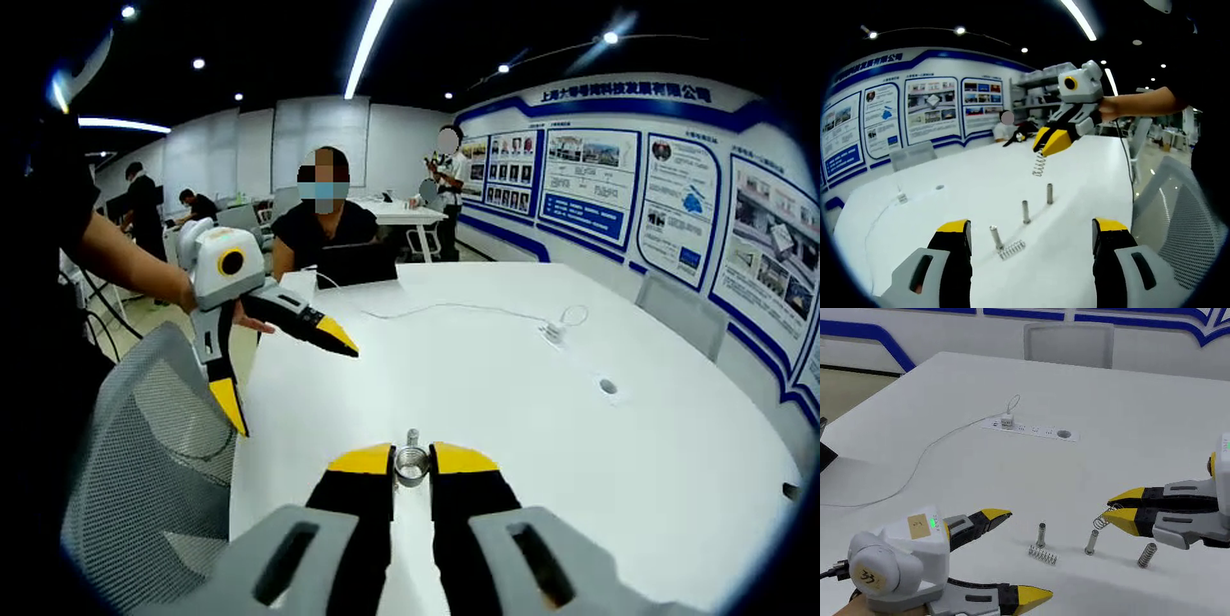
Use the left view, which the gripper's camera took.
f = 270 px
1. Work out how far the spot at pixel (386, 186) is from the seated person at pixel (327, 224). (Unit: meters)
around 4.04 m
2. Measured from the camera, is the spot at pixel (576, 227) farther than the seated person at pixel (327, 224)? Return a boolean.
true
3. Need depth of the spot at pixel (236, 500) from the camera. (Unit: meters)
around 0.19 m
